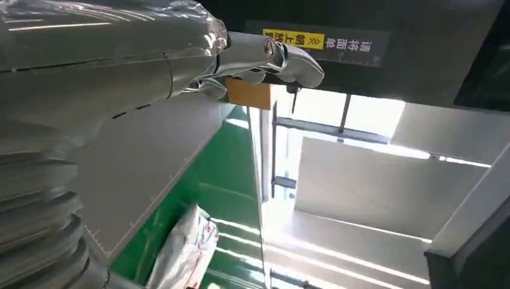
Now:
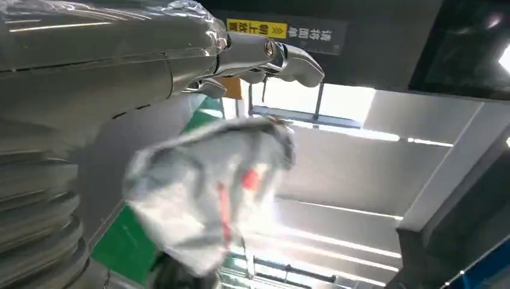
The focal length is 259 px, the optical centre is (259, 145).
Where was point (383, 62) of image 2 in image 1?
[426, 75]
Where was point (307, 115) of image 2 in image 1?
[332, 128]
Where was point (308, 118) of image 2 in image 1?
[332, 131]
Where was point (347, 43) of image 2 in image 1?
[388, 55]
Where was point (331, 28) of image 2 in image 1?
[371, 39]
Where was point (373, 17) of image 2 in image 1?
[418, 27]
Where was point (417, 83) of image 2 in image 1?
[464, 99]
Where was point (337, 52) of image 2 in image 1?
[377, 64]
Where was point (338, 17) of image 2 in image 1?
[380, 28]
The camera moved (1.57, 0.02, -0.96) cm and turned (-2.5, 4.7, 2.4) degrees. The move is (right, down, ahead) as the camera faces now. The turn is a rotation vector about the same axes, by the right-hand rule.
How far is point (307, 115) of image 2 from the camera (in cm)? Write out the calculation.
Same point in image 1: (332, 128)
Lens distortion: small
Without the rotation = (332, 128) rotated by (2.5, -4.7, -2.4) degrees = (309, 114)
Shift in x = 309 - 307 = 2 px, too small to triangulate
Estimated depth ~ 255.5 cm
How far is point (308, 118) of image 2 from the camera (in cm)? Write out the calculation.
Same point in image 1: (332, 131)
Lens distortion: small
Without the rotation = (332, 131) rotated by (2.5, -4.7, -2.4) degrees = (309, 117)
Shift in x = 309 - 308 = 1 px, too small to triangulate
Estimated depth ~ 254.9 cm
